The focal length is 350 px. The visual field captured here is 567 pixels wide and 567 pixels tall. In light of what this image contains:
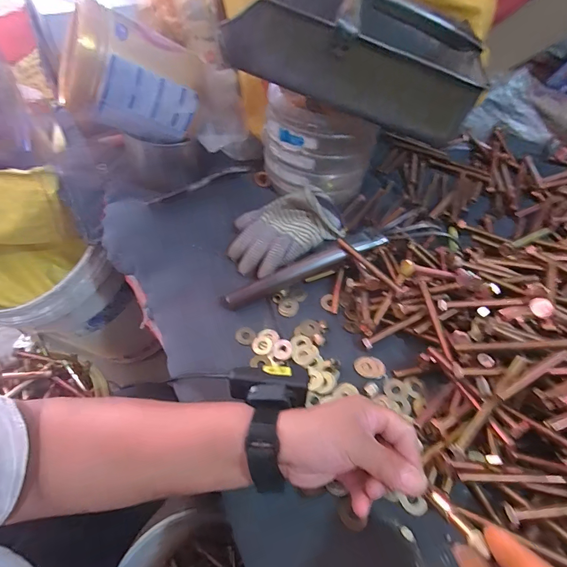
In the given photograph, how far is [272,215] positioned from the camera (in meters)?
0.502

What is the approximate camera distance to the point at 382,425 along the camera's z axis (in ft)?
0.963

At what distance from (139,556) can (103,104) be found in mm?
631

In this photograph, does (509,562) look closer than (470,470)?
Yes

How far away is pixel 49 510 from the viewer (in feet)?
0.969

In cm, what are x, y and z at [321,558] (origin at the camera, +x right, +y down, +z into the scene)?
(3.1, 22.6, 28.9)

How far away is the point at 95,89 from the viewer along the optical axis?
1.409 ft

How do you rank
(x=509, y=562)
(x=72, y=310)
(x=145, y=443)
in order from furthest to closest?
(x=72, y=310) → (x=145, y=443) → (x=509, y=562)

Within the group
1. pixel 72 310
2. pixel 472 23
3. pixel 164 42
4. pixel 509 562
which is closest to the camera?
pixel 509 562

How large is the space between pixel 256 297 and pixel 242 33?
0.298 meters

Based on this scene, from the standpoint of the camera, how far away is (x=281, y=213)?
1.683ft

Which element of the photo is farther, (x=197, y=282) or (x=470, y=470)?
(x=197, y=282)

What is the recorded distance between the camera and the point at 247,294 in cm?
45.1

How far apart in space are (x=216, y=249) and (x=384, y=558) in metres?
0.383

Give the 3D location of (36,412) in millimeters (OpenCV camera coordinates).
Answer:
(-212, 111, 296)

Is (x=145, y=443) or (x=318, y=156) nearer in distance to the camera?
(x=145, y=443)

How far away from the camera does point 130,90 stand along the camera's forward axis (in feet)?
1.443

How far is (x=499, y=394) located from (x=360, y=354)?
141mm

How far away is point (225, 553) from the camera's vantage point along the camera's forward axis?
0.570m

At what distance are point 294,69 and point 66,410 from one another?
0.420m

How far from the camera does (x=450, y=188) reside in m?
0.575

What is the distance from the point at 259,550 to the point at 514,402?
272mm

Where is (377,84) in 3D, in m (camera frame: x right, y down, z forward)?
(0.106, -0.224, 0.406)
